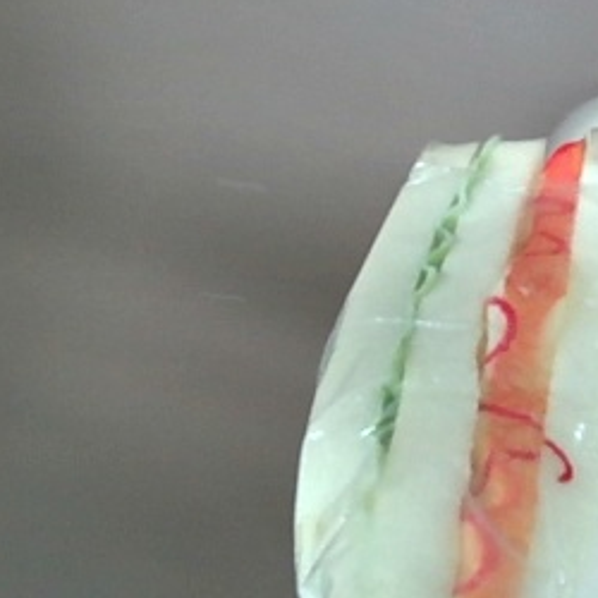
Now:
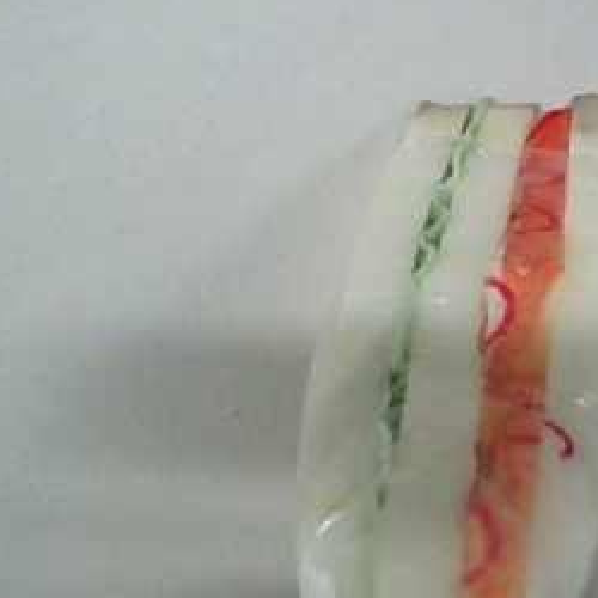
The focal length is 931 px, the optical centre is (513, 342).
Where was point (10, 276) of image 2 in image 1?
out of view
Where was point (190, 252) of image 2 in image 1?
out of view
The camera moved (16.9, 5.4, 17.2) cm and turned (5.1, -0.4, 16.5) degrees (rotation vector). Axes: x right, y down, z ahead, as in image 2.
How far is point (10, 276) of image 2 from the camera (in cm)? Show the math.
In image 1: out of view, so can't triangulate
Estimated depth ≈ 20.0 cm
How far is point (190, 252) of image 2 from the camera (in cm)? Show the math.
In image 1: out of view, so can't triangulate
Estimated depth ≈ 20.5 cm
